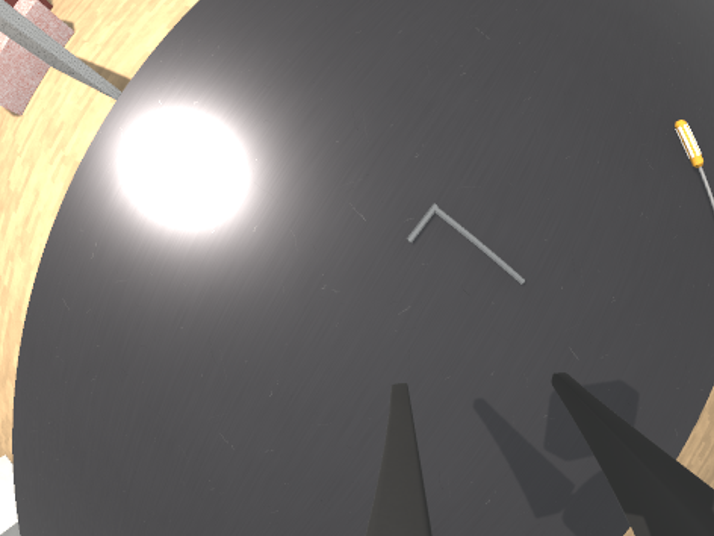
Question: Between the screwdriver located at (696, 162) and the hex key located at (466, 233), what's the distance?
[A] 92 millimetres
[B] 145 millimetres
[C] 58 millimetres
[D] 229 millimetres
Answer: D

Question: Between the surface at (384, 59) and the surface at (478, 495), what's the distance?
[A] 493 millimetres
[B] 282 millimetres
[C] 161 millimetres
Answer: B

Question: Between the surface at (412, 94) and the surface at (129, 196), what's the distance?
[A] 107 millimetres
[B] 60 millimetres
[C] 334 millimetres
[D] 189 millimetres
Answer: D

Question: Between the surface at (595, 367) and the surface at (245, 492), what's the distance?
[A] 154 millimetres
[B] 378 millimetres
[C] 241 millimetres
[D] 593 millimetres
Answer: C

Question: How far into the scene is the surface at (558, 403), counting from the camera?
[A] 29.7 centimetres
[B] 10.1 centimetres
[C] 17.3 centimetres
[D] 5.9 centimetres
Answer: C

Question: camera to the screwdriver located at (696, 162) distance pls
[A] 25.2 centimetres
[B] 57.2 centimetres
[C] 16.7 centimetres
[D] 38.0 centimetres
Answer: C

